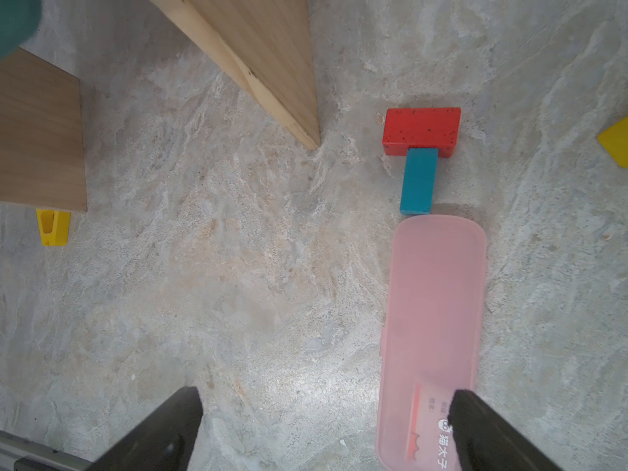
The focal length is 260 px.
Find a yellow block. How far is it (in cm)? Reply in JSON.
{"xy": [53, 221], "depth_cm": 43.0}
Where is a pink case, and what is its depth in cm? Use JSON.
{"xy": [438, 269], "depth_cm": 23.3}
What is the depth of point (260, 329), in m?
0.303
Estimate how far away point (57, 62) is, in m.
0.437
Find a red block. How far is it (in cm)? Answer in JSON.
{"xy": [415, 126], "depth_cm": 22.1}
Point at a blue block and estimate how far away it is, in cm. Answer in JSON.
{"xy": [420, 157], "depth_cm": 22.3}
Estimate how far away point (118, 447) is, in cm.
6.2
